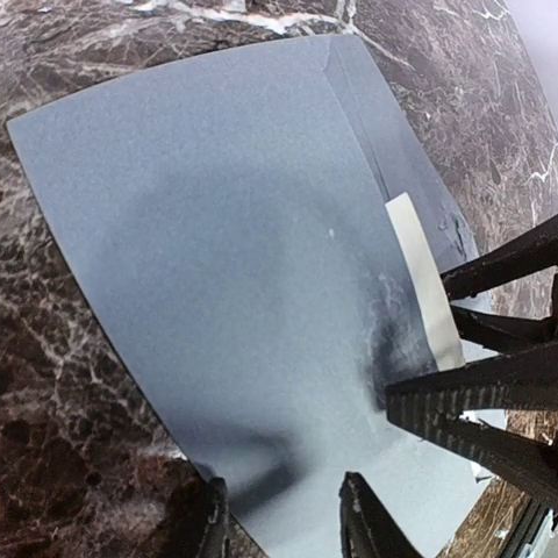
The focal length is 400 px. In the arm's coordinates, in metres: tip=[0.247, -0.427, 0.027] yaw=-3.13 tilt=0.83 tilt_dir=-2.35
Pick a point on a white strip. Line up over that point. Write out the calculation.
White strip: pixel (443, 337)
Spot straight below the gripper: (263, 480)
Error right in the image ≈ 0.079 m
Error up in the image ≈ 0.037 m
Image right, in the arm's axes = (cos(yaw), sin(yaw)) = (cos(-3.13), sin(-3.13)) = (-1.000, -0.012)
Image up, in the arm's axes = (-sin(yaw), cos(yaw)) = (0.012, -1.000)
Move = error right × image right + error up × image up = 0.079 × (-1.000, -0.012) + 0.037 × (0.012, -1.000) = (-0.079, -0.038) m
Target = tip + move = (0.247, -0.427) + (-0.079, -0.038) = (0.168, -0.465) m
Distance to move = √((-0.079)² + (-0.038)²) = 0.088 m
Lined up before moving (within 0.02 m)? 0.088 ≥ 0.02, so no
